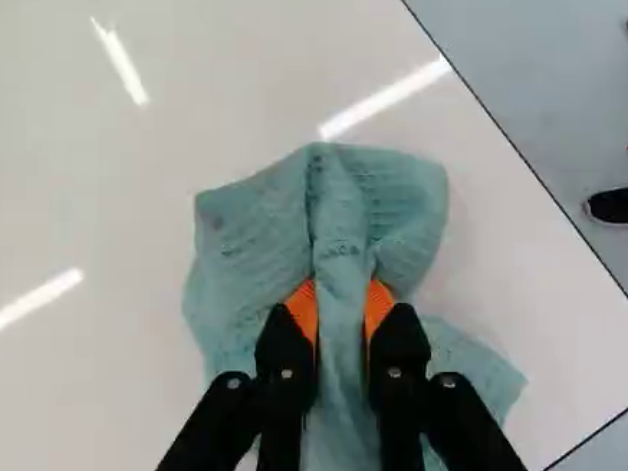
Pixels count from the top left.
Depth estimate for the point at (510,280), please. [centimeters] Answer in JSON.
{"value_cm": 20.7}
How far is the point at (620,121) from where the picture was taken, in centimeters? Answer in JSON.
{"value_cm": 101.5}
How far away does the point at (200,432) sit from the point where this was shot, in centimeters? Answer in JSON.
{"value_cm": 10.9}
Figure out whether the point at (7,111) or the point at (591,0) is nearer the camera. Answer in JSON.
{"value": "point at (7,111)"}
